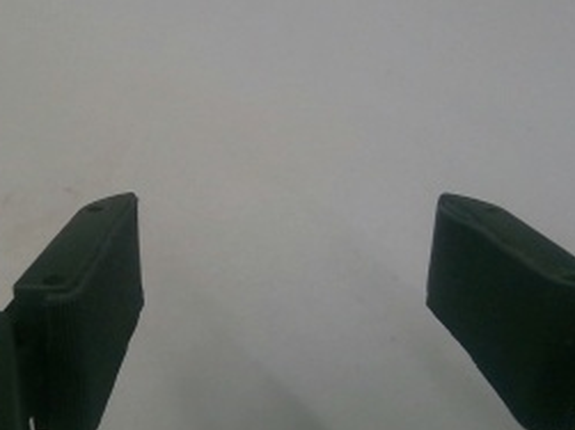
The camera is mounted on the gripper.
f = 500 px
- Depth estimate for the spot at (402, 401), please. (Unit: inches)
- The spot at (402, 401) sits about 5.6 in away.
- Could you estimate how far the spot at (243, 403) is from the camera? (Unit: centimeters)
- I'd estimate 13.6 cm.
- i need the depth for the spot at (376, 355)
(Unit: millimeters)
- It's about 149 mm away.
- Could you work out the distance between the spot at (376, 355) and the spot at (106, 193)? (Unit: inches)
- About 4.3 in apart.
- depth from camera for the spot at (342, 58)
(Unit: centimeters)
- Looks like 25.4 cm.
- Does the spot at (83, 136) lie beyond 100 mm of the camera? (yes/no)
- Yes
